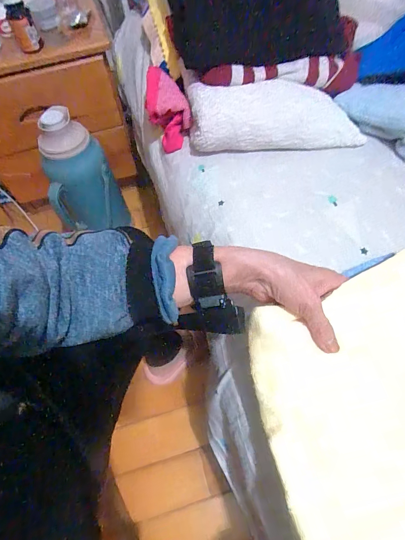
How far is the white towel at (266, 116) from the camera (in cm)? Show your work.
Endpoints: (190, 143), (366, 137)
Physical size: about 31.7 cm
Size in the image = sqrt((366 - 190)^2 + (143 - 137)^2) = 176 px
Focal length: about 310 px
Distance from the camera = focal length * physical size / size in the image = 310 * 31.7 / 176 = 55.8 cm
